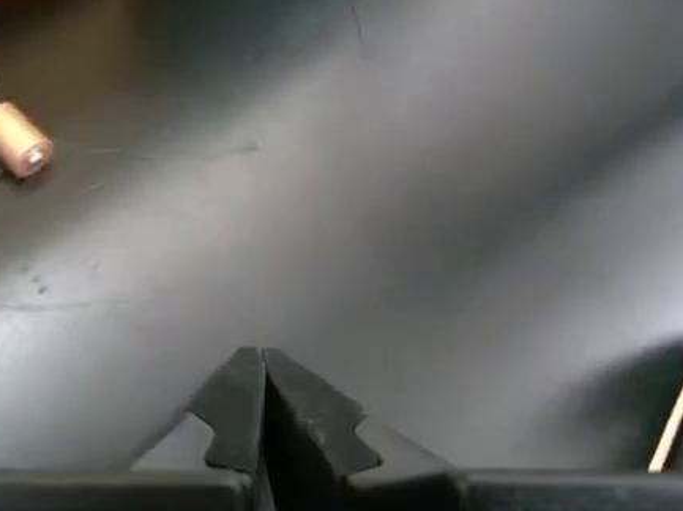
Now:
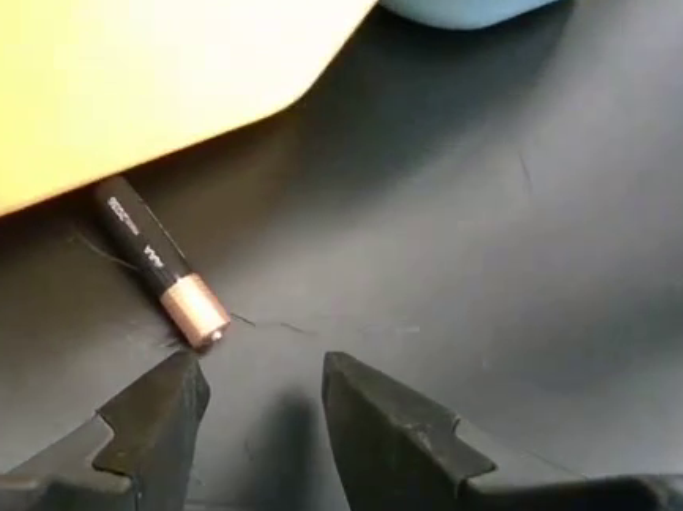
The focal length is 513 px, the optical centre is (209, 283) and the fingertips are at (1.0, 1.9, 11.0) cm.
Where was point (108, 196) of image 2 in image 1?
out of view
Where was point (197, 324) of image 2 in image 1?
[12, 147]
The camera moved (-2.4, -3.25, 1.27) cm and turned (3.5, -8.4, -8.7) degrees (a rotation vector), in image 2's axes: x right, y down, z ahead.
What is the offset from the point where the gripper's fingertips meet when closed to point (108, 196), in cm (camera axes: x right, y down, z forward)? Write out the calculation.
In image 1: out of view, so can't triangulate
Estimated depth ~ 12.2 cm
Right of the camera = (x - centre x) * depth / focal length = (108 - 209) * 12.2 / 513 = -2.4 cm
Down from the camera = (y - centre y) * depth / focal length = (196 - 283) * 12.2 / 513 = -2.1 cm
Offset = (right, down, depth) - fingertips = (-2.4, -2.1, 12.2) - (1.0, 1.9, 11.0) = (-3.4, -4.0, 1.2) cm
Between the fingers? no
